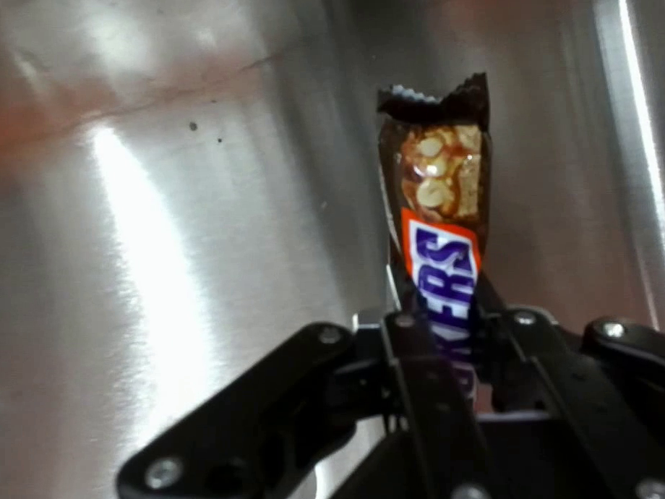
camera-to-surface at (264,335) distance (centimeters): 20.3
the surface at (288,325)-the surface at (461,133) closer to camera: surface at (461,133)
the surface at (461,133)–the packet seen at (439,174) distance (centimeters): 1.2
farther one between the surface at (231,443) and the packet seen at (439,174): packet seen at (439,174)
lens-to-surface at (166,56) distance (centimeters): 18.1
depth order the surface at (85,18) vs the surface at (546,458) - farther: surface at (85,18)
